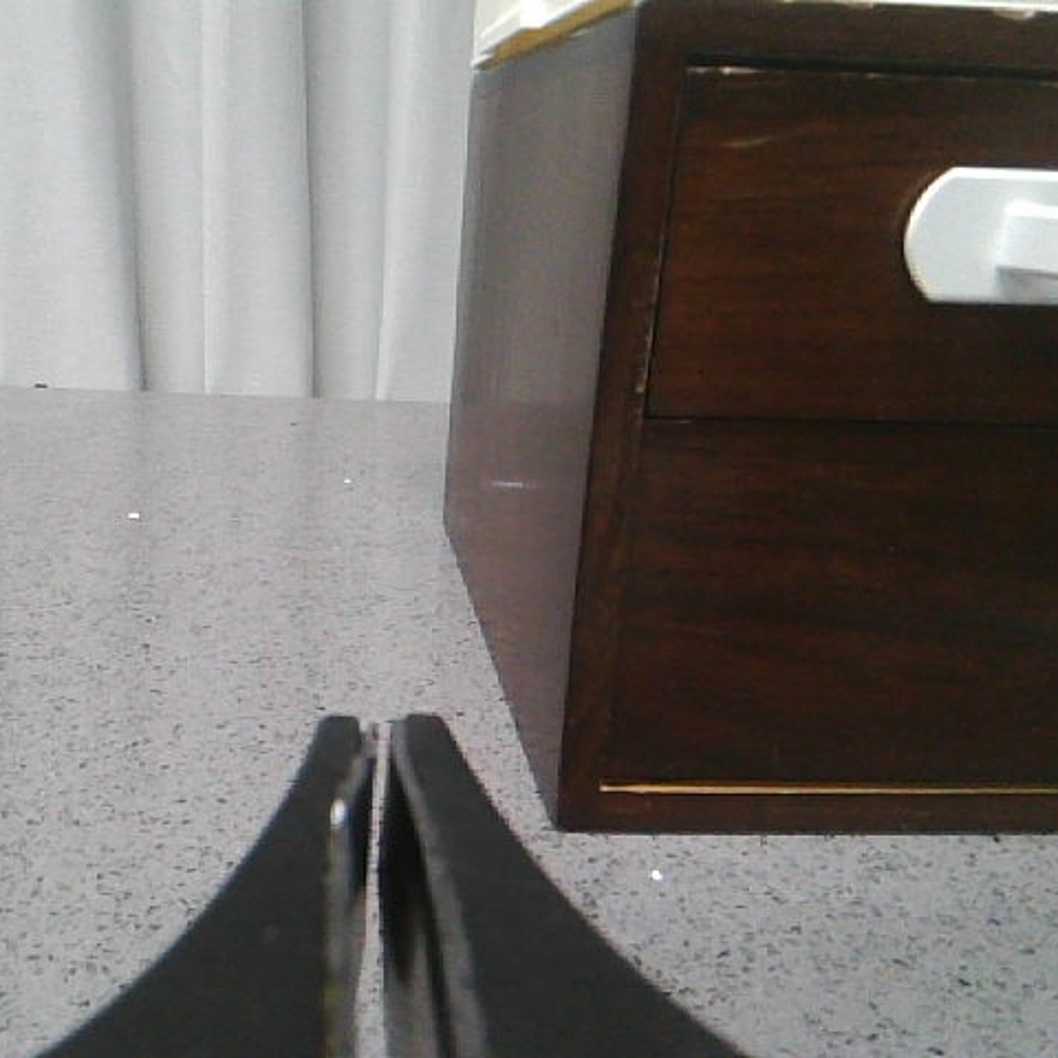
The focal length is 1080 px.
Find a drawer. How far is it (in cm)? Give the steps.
Location: (792, 314)
Endpoints: (865, 420), (873, 74)
Size in pixels = √((873 - 865)² + (420 - 74)²) = 346 px
Real size ≈ 7.9 cm
Distance = focal length × real size / size in pixels = 1080 × 7.9 / 346 = 24.7 cm
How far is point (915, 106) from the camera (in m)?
0.245
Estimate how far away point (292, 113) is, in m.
0.694
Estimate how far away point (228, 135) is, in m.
0.695
